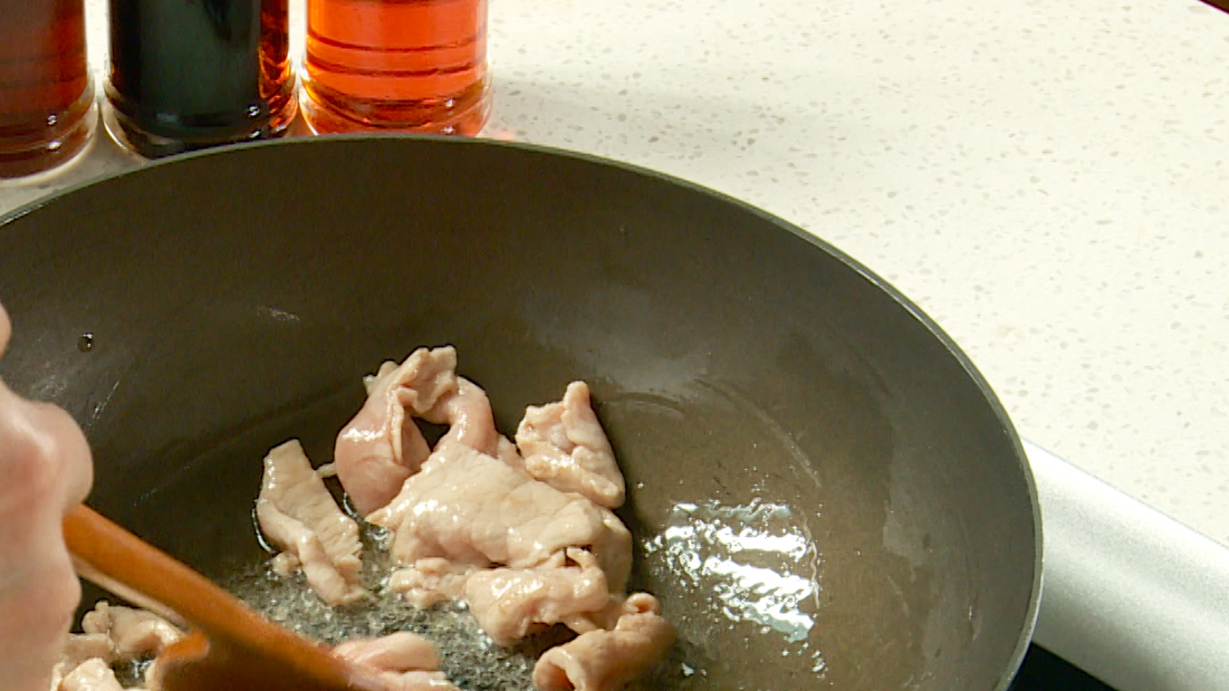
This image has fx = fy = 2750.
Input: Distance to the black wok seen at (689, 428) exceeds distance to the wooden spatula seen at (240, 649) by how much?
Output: 12.6 cm.
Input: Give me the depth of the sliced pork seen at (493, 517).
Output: 80.7 cm.
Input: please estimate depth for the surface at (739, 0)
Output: 99.1 cm.
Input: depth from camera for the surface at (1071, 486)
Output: 78.0 cm.
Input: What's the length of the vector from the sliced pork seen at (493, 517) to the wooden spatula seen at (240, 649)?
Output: 13.5 cm.
